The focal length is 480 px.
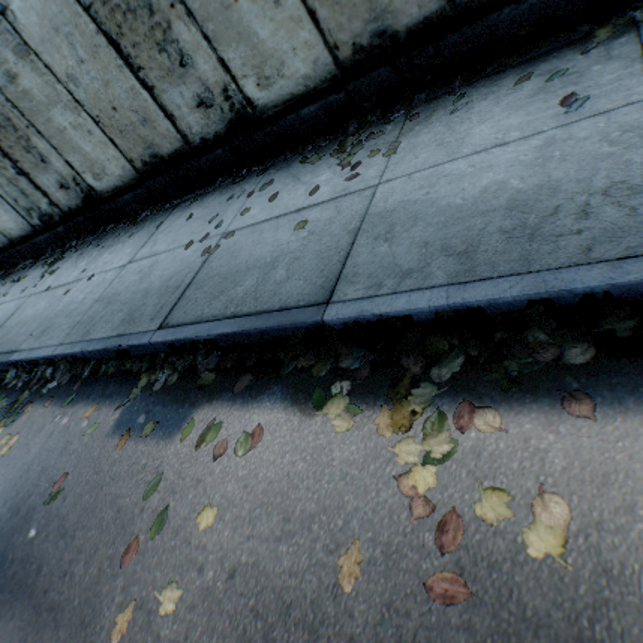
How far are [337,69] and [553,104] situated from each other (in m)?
2.31

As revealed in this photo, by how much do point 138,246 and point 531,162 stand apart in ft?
16.8

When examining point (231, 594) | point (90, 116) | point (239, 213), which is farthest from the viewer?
point (90, 116)

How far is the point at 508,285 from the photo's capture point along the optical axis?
243 centimetres

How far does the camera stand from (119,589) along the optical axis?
271cm

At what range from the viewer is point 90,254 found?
7.57 m

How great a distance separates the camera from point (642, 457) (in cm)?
186

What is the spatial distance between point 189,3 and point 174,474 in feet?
15.1

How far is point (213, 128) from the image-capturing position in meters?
5.81

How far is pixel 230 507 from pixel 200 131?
4.86 meters

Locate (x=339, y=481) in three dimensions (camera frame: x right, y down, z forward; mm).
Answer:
(75, 758, 2441)

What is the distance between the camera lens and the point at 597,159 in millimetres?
2709

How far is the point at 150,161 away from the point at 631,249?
6194mm

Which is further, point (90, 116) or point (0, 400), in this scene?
point (90, 116)

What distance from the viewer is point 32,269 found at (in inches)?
369

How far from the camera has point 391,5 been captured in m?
4.13

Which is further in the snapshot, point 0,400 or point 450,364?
point 0,400

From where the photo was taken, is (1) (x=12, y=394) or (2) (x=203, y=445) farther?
(1) (x=12, y=394)

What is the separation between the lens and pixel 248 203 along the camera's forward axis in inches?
206

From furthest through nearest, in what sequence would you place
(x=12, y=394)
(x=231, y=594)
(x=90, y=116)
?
(x=90, y=116) → (x=12, y=394) → (x=231, y=594)

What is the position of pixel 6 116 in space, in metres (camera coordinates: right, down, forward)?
(-4.92, -3.20, 6.82)

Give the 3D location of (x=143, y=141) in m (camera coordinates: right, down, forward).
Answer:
(-2.53, -2.55, 6.36)

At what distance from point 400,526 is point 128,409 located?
2.64 meters
